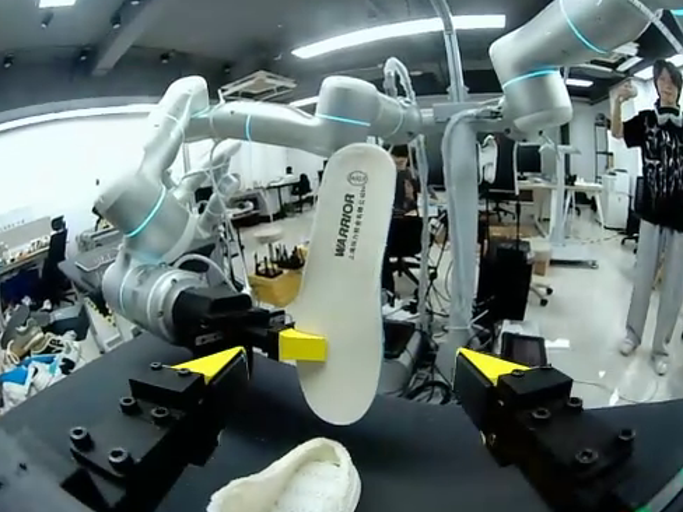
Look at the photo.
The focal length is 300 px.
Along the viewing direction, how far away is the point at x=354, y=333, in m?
About 0.235 m.

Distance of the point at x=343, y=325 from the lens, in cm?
About 23.9 cm.

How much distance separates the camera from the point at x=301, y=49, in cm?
About 299.6 cm.

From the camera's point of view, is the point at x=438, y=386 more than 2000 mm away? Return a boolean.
False

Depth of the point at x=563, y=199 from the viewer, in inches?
About 103.6 in.

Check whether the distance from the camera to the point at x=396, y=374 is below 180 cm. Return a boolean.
True

